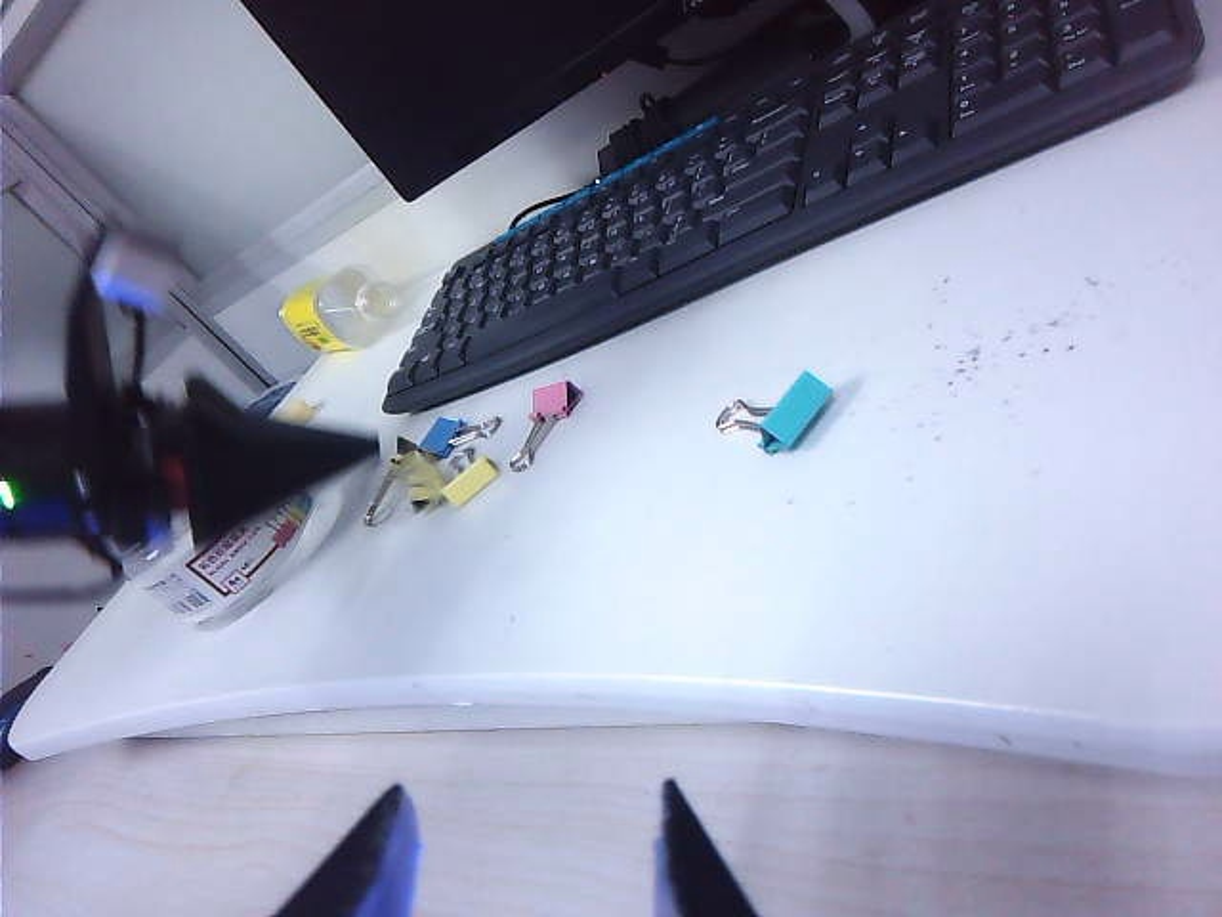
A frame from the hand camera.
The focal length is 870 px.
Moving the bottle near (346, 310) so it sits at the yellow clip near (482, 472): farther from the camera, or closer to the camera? closer
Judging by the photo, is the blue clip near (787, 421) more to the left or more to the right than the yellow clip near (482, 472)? right
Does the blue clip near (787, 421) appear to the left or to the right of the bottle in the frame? right
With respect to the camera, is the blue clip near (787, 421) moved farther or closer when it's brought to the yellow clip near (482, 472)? farther
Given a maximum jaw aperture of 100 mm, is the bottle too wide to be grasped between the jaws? no
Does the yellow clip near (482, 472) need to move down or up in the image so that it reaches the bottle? up
